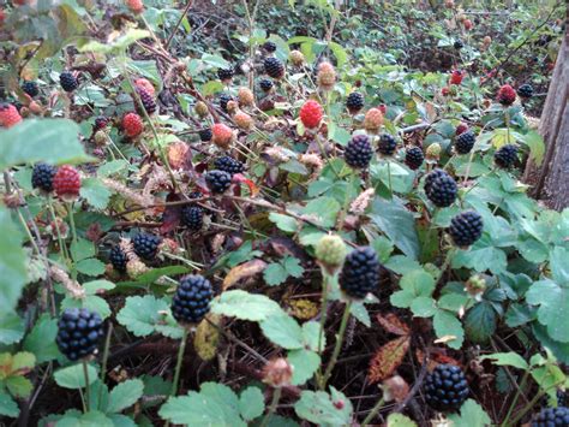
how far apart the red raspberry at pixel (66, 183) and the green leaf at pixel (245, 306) about 117 mm
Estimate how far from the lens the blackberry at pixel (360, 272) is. about 338 mm
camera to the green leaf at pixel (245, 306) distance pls about 355 mm
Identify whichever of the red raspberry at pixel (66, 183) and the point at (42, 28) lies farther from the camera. the point at (42, 28)
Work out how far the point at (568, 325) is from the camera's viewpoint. about 402 mm
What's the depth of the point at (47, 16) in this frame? about 471 mm
